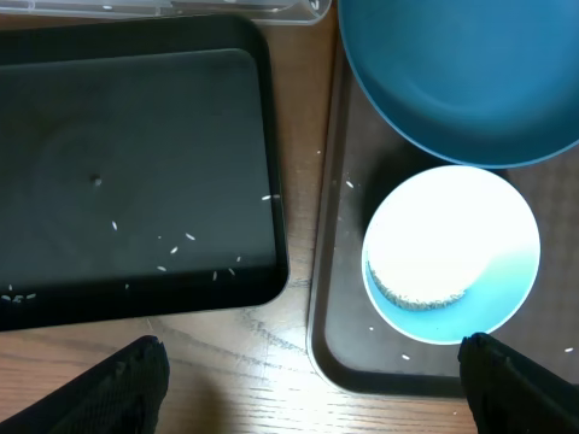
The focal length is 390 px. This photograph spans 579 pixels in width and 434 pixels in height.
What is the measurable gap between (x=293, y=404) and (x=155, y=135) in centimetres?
23.6

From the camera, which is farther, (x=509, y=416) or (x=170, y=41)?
(x=170, y=41)

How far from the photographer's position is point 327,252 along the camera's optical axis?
29.8 centimetres

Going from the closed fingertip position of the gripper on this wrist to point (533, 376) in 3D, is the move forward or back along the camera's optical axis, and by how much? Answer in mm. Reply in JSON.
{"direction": "back", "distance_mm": 28}

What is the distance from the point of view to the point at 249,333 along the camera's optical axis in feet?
1.02

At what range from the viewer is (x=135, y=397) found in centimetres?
8.1

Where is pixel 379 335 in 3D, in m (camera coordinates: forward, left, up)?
(0.307, -0.071, -0.094)

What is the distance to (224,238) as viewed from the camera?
0.30 meters

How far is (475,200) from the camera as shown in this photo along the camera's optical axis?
0.27m

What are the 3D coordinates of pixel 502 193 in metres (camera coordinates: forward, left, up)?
(0.252, -0.141, 0.016)

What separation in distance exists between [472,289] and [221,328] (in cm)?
19.5

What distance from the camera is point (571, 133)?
0.24m

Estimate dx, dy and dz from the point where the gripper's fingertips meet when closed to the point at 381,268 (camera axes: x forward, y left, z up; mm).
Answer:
(188, -63, -4)

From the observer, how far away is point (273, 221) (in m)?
0.30

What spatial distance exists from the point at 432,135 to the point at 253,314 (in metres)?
0.19

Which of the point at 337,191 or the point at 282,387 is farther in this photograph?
the point at 282,387

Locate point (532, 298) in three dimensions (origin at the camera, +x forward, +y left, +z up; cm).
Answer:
(30.2, -19.5, -6.5)

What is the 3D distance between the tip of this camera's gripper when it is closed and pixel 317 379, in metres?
0.24

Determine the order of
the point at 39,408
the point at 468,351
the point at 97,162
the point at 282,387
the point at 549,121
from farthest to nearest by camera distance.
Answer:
the point at 282,387 > the point at 97,162 > the point at 549,121 > the point at 468,351 > the point at 39,408

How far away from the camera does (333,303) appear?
30.4cm

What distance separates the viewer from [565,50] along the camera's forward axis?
265 millimetres

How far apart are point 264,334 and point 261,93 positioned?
0.18 meters

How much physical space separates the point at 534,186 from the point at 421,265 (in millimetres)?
109

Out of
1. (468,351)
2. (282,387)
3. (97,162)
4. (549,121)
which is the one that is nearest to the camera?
(468,351)

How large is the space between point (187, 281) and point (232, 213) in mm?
62

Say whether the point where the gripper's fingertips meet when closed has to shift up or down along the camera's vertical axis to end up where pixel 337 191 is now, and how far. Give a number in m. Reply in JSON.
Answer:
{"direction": "up", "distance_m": 0.053}

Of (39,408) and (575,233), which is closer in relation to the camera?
(39,408)
